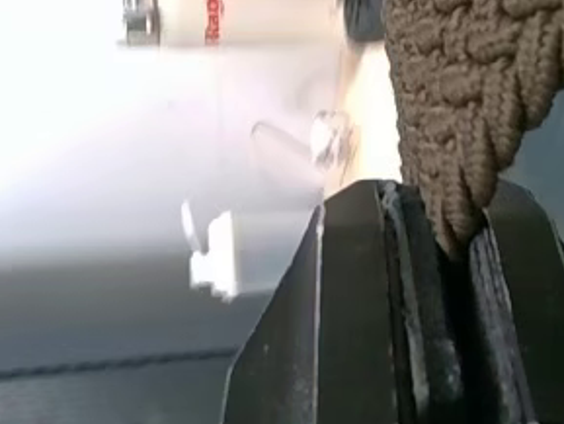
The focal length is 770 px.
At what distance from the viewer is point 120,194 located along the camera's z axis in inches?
35.45

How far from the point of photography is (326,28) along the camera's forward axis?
650 millimetres

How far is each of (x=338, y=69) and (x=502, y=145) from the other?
740mm

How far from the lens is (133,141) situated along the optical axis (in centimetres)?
85.2

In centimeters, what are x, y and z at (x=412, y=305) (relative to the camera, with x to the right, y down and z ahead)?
(1.2, 0.8, 6.8)

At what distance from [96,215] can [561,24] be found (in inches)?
35.06

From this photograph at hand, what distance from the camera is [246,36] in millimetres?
647

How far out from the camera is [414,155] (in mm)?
74

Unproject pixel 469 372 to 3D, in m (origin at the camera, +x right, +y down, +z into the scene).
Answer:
(0.016, 0.014, 0.066)

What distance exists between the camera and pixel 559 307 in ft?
0.210

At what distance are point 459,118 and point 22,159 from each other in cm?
84.7

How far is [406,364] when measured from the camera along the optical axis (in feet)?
0.204

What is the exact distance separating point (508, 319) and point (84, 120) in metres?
0.804

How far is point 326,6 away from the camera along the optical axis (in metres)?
0.645

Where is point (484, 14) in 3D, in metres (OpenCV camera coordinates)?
(0.018, -0.017, 0.066)

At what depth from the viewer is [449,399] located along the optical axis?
2.38 inches

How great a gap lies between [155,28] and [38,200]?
337 mm
